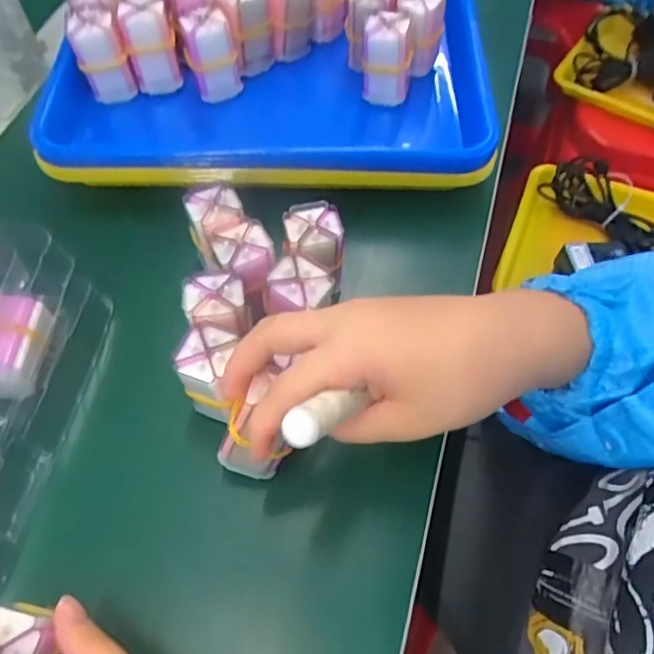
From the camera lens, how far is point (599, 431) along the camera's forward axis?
28.6 cm

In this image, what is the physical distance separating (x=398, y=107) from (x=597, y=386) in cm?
28.5

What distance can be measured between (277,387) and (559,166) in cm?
64.0

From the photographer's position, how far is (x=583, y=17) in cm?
119.2

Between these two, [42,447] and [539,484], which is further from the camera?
[539,484]

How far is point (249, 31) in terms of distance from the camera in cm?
44.3

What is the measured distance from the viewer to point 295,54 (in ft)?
1.559

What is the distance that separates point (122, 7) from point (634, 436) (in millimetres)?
431

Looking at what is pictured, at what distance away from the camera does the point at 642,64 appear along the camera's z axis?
943 millimetres

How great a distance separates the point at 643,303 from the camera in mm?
292

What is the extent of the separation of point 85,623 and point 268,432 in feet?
0.385

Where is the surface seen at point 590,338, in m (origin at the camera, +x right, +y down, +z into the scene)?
(0.126, 0.006, 0.273)

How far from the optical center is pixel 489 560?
0.496 metres

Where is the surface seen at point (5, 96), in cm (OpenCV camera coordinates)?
(-26.2, -18.7, 48.2)

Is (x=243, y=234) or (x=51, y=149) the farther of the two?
(x=51, y=149)

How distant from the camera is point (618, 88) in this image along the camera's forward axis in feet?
3.000

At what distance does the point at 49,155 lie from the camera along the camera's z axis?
1.327ft

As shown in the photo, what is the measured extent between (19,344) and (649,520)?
13.72 inches

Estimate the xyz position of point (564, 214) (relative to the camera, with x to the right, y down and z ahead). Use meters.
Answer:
(0.323, -0.151, 0.782)

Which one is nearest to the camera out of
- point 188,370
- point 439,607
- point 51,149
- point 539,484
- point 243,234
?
point 188,370

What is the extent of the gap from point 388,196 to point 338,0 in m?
0.170

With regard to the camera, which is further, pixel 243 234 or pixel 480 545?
pixel 480 545

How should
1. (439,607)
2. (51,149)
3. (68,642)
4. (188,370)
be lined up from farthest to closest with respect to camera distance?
(439,607) → (51,149) → (188,370) → (68,642)
